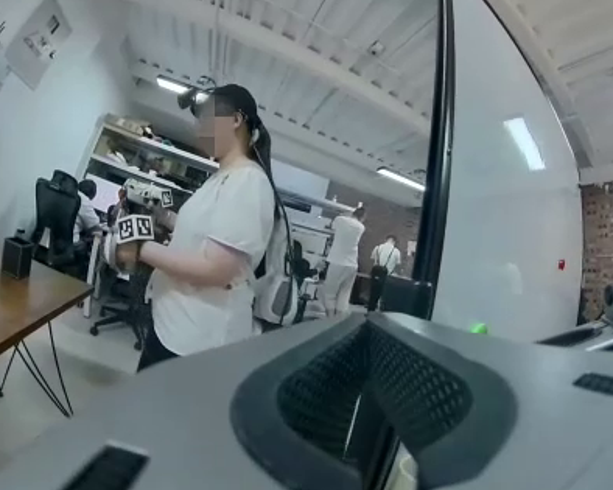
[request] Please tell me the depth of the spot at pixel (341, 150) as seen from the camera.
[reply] 415cm
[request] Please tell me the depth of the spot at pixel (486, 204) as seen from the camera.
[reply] 23cm
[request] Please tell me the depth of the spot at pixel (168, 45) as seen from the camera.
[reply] 245cm
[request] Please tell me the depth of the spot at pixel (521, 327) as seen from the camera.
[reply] 30cm
